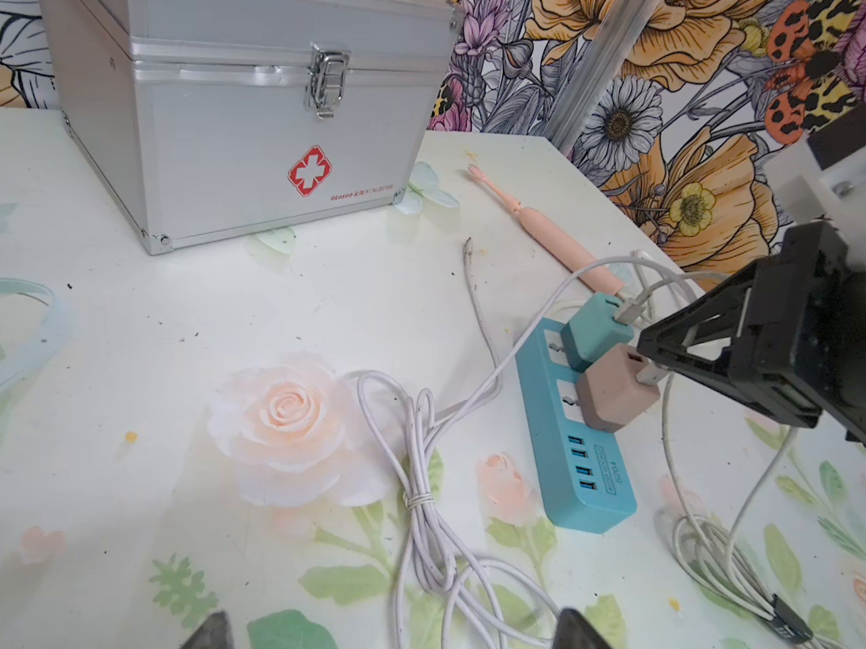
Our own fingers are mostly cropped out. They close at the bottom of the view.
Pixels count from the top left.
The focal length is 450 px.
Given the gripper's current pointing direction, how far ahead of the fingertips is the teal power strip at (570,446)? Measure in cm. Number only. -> 19.6
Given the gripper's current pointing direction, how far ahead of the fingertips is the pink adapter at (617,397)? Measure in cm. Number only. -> 20.6
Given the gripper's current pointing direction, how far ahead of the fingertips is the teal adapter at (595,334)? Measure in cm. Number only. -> 25.0
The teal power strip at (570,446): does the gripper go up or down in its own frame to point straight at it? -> down
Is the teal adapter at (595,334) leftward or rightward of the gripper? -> right
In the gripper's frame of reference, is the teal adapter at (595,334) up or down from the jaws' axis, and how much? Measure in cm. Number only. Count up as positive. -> -3.3
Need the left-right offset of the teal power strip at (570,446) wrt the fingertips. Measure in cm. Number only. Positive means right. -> +11.7
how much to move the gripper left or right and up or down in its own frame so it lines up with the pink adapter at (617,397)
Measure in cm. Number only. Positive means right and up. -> +14.7, -5.8
